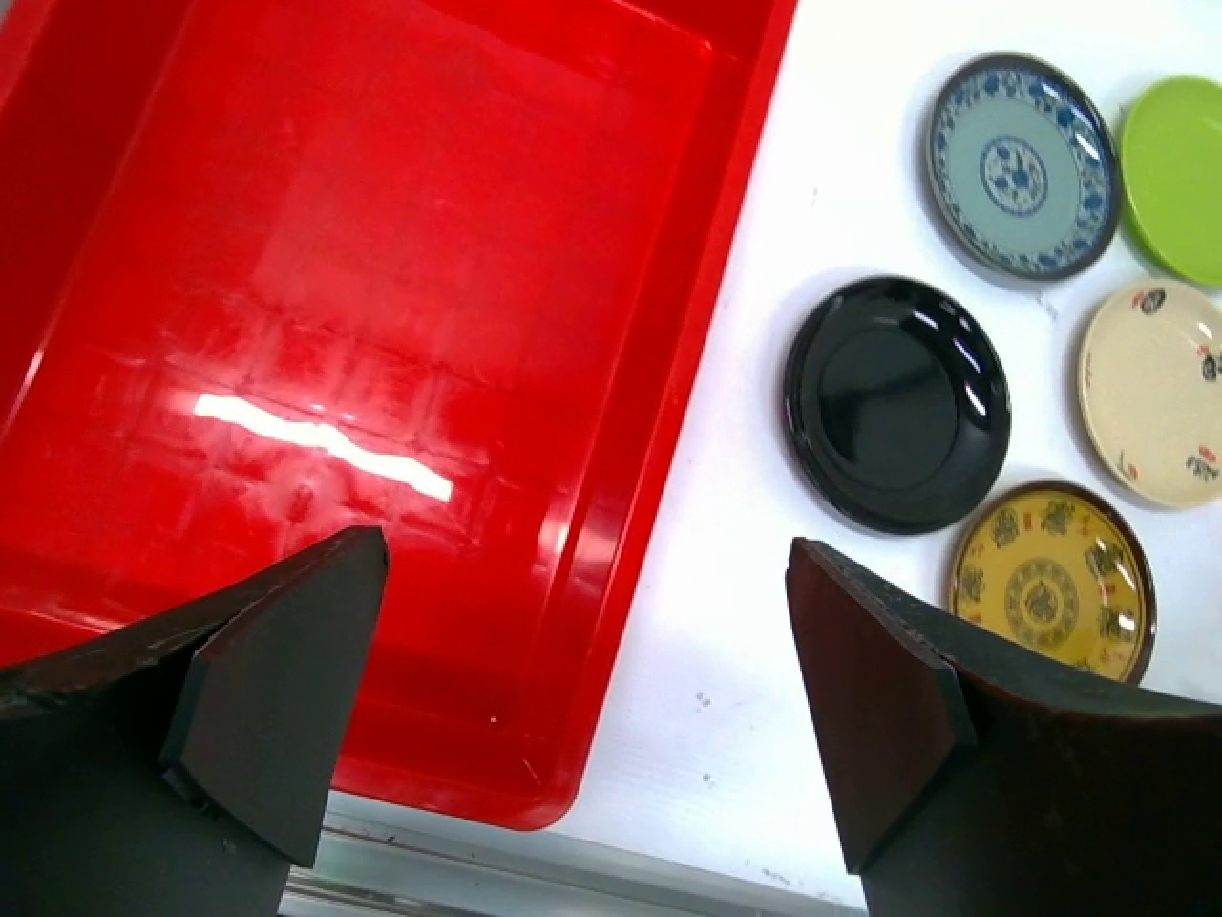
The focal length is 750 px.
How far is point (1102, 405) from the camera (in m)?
0.48
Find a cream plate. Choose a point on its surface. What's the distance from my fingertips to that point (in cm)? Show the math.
Where the fingertips would meet: at (580, 549), depth ~ 14.9 cm
Cream plate: at (1152, 348), depth ~ 50.0 cm
Ahead = object depth - fingertip depth = 50.0 - 14.9 = 35.1 cm
Right of the fingertips ~ 37.1 cm
Down from the fingertips ~ -9.5 cm
Total distance = sqrt(ahead**2 + right**2 + down**2) = sqrt(35.1**2 + 37.1**2 + (-9.5)**2) = 51.9 cm
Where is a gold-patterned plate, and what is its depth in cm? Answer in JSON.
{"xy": [1051, 568], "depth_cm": 46.1}
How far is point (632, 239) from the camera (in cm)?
40.6
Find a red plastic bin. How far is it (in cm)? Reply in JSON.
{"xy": [354, 258], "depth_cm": 36.5}
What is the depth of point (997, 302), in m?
0.47
